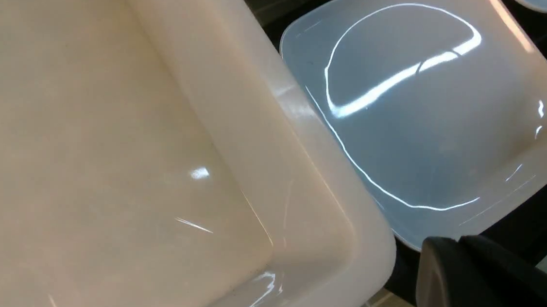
Of point x=133, y=285 and point x=367, y=103, nearest the camera position is point x=133, y=285.
